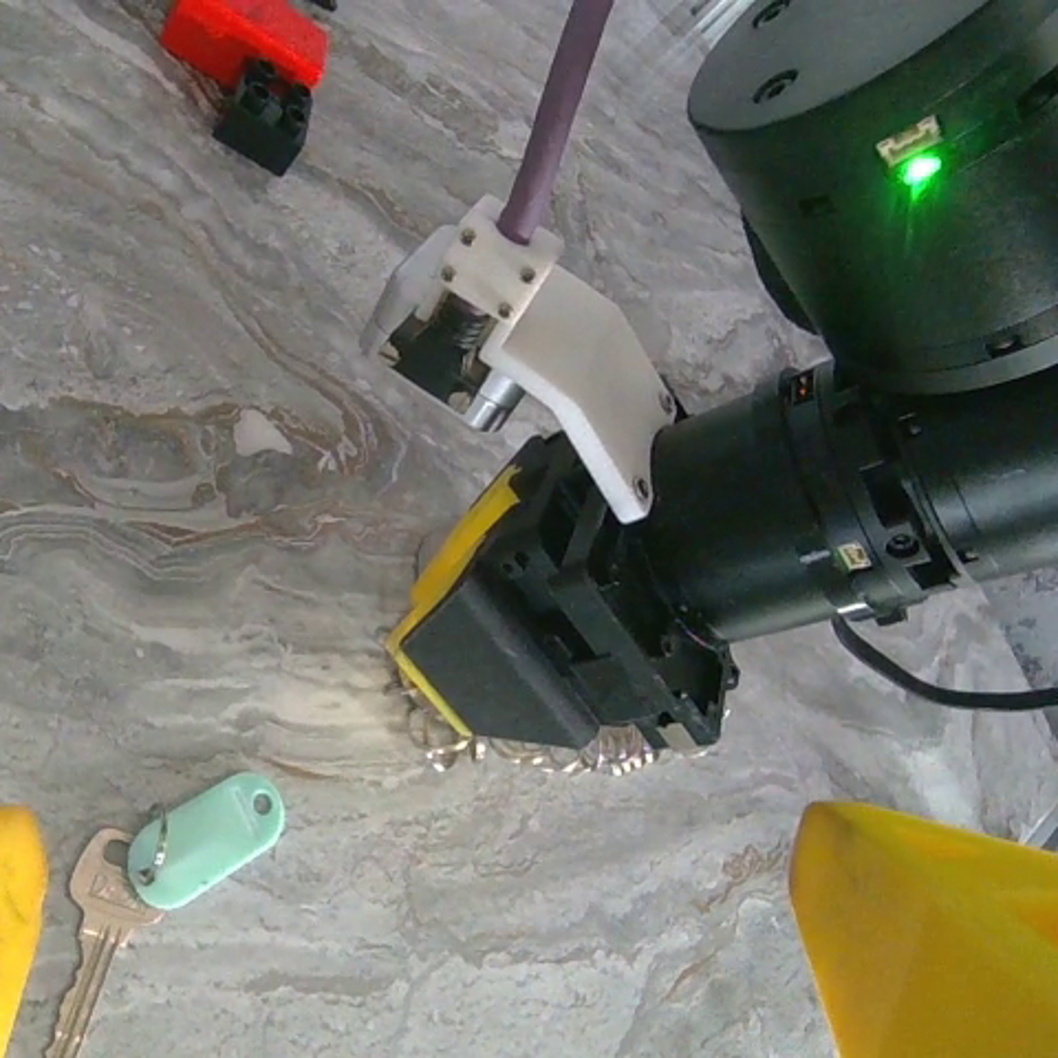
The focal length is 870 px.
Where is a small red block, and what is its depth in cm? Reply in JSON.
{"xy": [212, 34], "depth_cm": 33.2}
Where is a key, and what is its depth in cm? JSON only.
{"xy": [100, 891], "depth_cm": 21.2}
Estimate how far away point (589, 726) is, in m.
0.23
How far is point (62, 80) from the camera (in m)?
0.30
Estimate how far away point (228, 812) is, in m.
0.24
